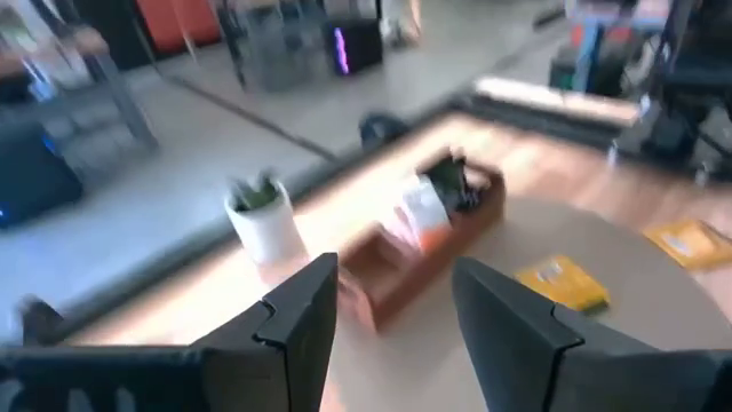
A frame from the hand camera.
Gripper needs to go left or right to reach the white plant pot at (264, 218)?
Left

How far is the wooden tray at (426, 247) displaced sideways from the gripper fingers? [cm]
Right: 5.2 centimetres

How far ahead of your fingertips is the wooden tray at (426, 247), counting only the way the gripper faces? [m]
0.273 metres

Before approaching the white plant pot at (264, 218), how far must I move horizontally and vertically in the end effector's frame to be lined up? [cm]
Left: 13.9 centimetres, down: 10.9 centimetres

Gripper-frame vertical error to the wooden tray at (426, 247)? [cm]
Down: 12.3 centimetres

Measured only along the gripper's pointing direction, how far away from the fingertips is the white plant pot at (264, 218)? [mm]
325 millimetres

